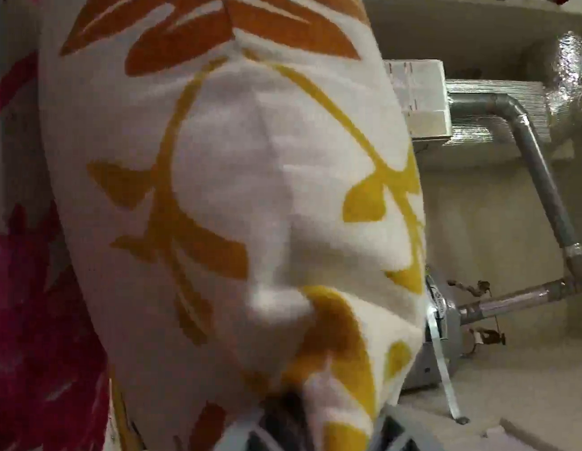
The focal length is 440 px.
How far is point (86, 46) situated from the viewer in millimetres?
116

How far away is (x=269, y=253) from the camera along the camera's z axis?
8.4cm

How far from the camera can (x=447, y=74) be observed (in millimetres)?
2547

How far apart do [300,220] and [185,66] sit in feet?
0.16

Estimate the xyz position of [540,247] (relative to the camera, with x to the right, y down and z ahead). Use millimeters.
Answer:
(1572, 111, 2573)

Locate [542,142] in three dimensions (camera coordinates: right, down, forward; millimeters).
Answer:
(1273, -443, 2092)

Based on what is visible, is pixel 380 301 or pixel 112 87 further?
pixel 112 87

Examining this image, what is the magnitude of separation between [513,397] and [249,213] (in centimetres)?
206.0

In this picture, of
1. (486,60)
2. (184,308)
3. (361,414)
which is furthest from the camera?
(486,60)

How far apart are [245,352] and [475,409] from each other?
1945 millimetres

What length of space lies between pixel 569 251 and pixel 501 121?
27.48 inches

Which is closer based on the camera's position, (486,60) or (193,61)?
(193,61)

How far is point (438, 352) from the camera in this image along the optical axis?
1799mm

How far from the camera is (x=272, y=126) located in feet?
0.30

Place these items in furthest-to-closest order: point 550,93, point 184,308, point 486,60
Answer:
point 486,60 → point 550,93 → point 184,308

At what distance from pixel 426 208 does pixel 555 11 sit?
3.932 ft

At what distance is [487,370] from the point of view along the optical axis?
212.8 centimetres

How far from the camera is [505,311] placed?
2.09 meters

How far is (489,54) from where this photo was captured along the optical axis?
92.21 inches

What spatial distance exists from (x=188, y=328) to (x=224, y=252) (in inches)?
0.86

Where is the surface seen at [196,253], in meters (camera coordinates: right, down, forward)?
(-0.020, 0.005, 0.091)

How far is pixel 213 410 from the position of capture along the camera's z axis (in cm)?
9.4

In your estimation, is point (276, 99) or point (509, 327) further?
point (509, 327)
